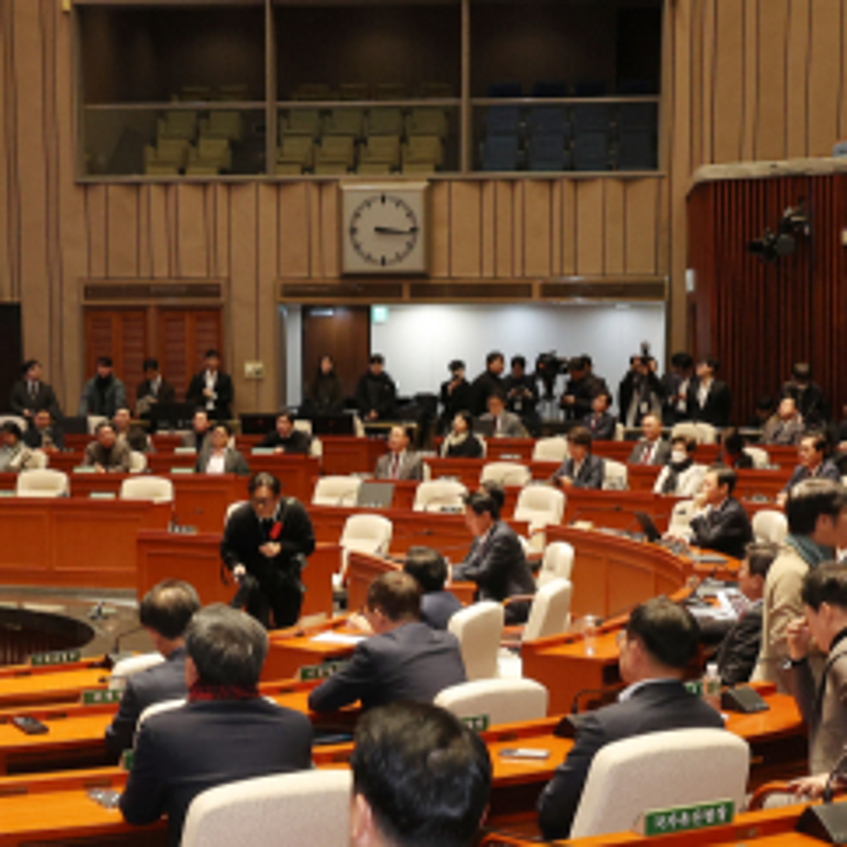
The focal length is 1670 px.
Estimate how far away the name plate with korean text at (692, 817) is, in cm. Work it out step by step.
Endpoints: (638, 826), (735, 809)
True span ≈ 20.0 cm
Apparent span = √((735 − 638)² + (826 − 809)²) = 98 px
Depth = focal length × true span ÷ apparent span = 1670 × 20.0 ÷ 98 = 340.8 cm
